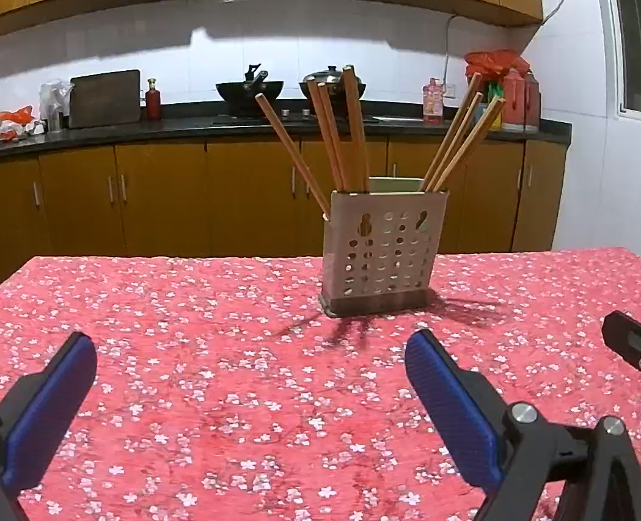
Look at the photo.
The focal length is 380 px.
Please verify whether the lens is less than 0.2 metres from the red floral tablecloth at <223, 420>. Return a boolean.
false
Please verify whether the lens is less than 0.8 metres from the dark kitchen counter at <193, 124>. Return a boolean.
false
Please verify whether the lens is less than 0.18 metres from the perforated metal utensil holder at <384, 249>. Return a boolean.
false
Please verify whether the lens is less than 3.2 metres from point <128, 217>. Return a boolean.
true
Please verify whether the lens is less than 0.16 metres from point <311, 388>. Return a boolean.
false
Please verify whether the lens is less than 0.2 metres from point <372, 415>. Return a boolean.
false
